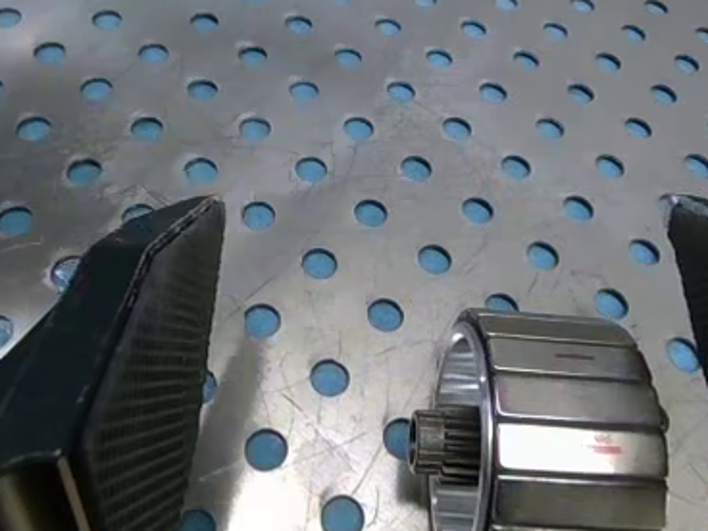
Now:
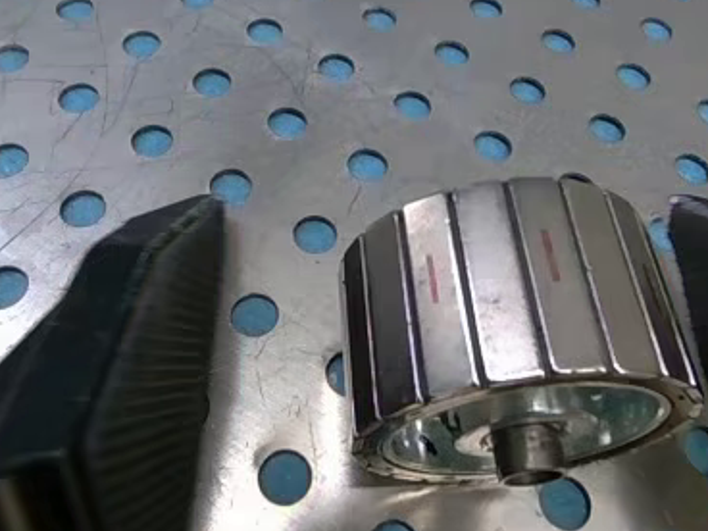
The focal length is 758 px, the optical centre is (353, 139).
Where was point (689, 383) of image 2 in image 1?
on the gripper
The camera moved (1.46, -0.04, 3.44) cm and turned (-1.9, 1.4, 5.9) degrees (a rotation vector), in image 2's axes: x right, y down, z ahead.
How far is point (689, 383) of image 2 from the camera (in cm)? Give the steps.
Same point in image 1: it moves with the camera, so can't triangulate
Estimated depth: about 7.5 cm
